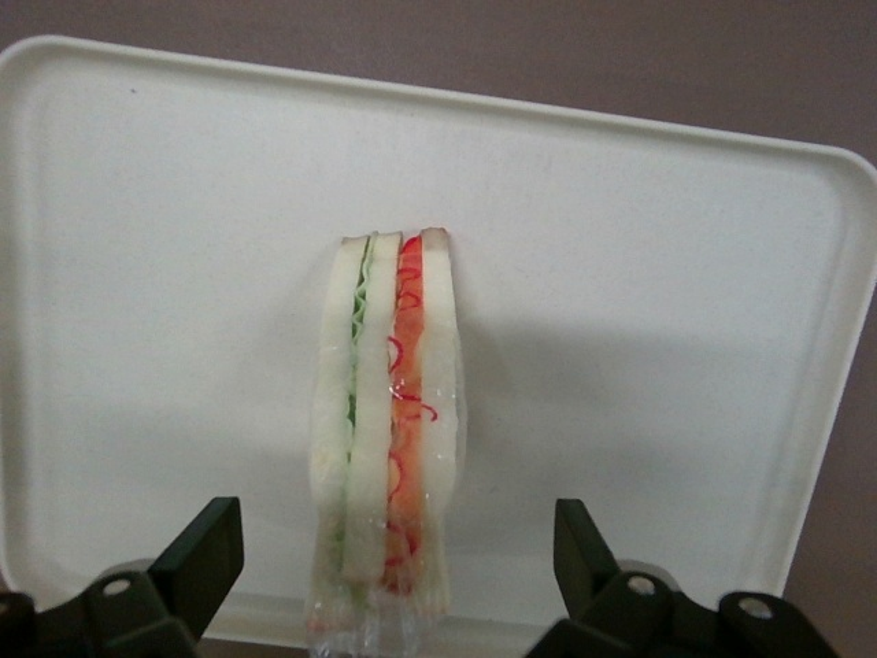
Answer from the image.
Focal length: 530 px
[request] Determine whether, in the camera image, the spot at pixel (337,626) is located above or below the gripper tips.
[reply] below
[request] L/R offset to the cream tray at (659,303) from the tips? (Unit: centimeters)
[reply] right by 11.0 cm
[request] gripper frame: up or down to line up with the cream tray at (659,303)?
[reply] up
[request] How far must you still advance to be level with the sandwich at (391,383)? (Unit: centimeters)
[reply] around 2.6 cm
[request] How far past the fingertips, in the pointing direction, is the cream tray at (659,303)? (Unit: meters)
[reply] around 0.084 m
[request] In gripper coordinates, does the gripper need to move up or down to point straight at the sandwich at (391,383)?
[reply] up
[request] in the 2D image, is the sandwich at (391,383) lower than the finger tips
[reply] no
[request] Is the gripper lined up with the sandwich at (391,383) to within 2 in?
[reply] yes
